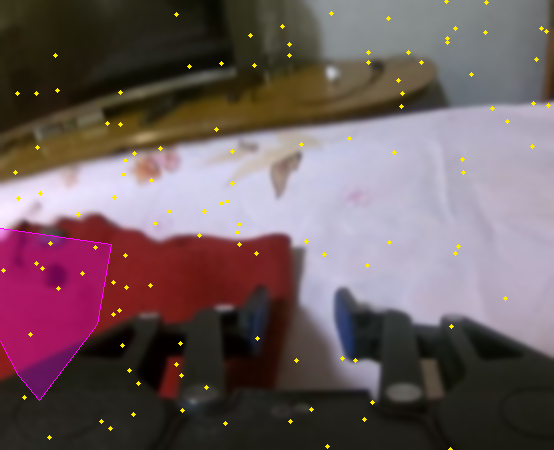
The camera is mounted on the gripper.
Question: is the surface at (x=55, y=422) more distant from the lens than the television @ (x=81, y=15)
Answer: no

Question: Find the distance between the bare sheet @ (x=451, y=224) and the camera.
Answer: 21.0 cm

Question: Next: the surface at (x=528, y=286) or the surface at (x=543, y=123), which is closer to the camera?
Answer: the surface at (x=528, y=286)

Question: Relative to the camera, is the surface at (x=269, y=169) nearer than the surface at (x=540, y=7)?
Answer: yes

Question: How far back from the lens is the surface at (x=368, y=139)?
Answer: 31.6 cm

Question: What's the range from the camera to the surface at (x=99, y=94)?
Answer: 77.2 cm

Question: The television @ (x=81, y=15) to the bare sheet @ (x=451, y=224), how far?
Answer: 90.1 cm

